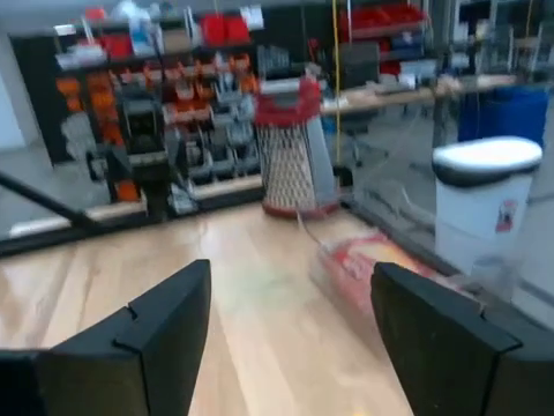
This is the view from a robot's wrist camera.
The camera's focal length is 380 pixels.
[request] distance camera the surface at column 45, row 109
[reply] 4.11 meters
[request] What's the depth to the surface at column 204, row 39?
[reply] 2.25 meters
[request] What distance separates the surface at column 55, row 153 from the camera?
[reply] 4.34 meters
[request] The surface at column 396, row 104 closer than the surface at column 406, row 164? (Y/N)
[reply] Y
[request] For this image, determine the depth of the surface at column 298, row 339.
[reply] 0.44 meters
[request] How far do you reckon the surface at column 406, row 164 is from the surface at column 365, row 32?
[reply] 1.66 meters
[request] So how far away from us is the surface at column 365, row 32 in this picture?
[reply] 4.09 meters
